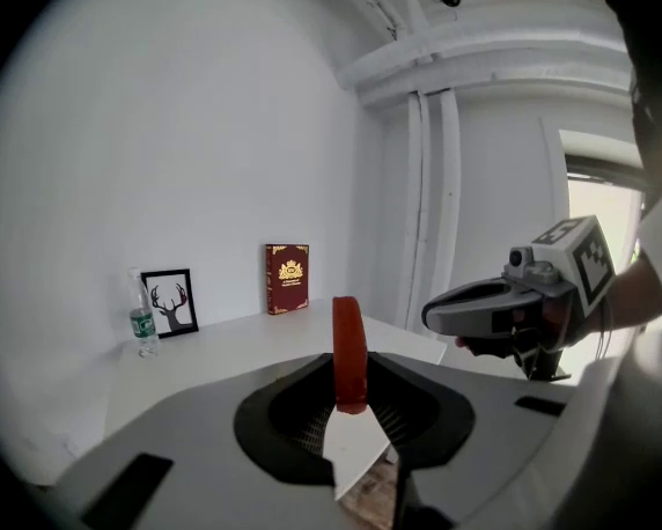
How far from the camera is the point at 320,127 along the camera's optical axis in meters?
0.706

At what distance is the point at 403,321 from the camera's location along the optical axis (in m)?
0.886

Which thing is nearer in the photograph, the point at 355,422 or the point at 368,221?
the point at 355,422

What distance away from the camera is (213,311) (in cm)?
54.1

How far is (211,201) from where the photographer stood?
1.610 feet

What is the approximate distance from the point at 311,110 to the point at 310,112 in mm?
18

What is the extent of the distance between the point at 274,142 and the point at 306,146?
0.495 feet

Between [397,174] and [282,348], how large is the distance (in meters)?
1.162

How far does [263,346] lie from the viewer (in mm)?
450

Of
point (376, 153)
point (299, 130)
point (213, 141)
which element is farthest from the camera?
point (376, 153)

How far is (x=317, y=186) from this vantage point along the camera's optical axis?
0.762 meters

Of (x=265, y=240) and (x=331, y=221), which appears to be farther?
(x=331, y=221)

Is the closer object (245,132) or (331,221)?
(245,132)

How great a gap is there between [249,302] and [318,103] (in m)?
0.957

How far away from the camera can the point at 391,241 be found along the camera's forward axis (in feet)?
3.613

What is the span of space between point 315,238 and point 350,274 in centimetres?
32.3

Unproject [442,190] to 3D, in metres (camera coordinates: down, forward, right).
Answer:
(-0.360, 0.700, 0.528)

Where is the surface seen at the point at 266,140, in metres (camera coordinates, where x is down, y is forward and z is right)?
(-0.470, 0.565, -0.250)

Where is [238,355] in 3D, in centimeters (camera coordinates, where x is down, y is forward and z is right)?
(23.4, 39.9, -24.0)

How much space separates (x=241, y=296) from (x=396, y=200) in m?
1.030

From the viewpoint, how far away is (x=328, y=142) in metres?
0.754

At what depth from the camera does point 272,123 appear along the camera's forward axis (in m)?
0.558

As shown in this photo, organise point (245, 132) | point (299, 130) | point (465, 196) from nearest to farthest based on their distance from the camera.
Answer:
point (245, 132)
point (299, 130)
point (465, 196)
